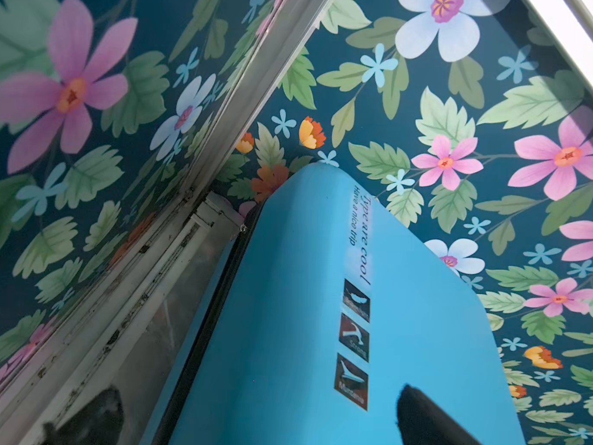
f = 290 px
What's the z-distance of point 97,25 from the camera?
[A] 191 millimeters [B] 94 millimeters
B
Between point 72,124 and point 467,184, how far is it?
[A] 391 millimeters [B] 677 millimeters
A
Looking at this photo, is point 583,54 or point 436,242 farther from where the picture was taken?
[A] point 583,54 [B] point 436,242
B
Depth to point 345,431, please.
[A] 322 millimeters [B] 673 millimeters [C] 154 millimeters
C
